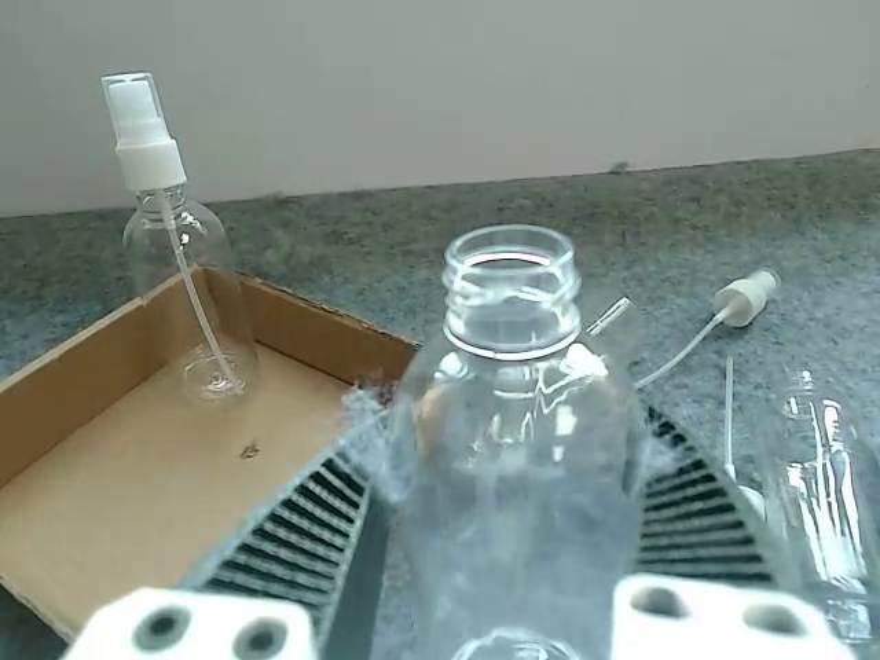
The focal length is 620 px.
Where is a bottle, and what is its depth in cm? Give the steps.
Location: (175, 241)
Edges: (131, 74), (218, 404)
Size in the image = sqrt((218 - 131)^2 + (404 - 74)^2) = 341 px
True size: about 14.8 cm
Depth = focal length * true size / size in the image = 620 * 14.8 / 341 = 26.9 cm
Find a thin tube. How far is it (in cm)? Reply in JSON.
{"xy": [162, 200], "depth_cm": 24.2}
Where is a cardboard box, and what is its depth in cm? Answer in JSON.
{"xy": [127, 481], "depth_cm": 26.5}
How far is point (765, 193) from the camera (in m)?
0.455
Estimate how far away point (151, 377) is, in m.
0.311
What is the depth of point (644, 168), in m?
0.494
